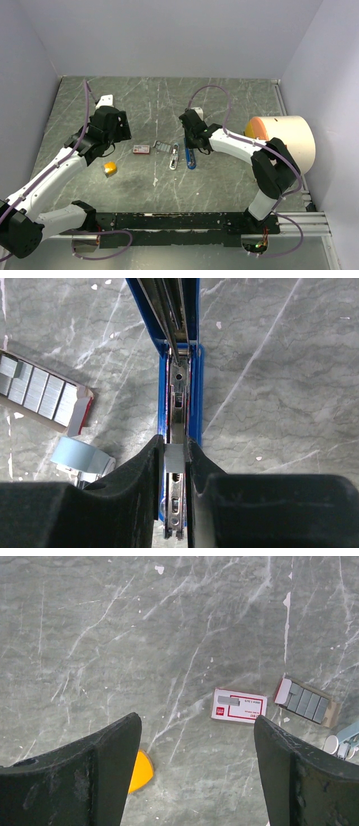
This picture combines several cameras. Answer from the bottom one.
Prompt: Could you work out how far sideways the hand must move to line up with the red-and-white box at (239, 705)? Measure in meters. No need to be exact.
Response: Approximately 0.05 m to the right.

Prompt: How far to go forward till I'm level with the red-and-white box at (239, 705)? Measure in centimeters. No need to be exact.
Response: 10 cm along the approach axis.

